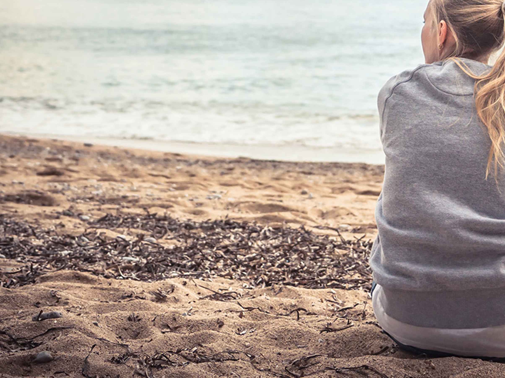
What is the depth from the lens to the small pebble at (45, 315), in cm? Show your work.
Edges: (31, 318), (62, 313)
Physical span across the view ~ 13.1 cm
Span in pixels = sqrt((62 - 31)**2 + (318 - 313)**2) = 31 px
Focal length ~ 560 px
Distance = focal length * physical span / span in pixels = 560 * 13.1 / 31 = 236.6 cm
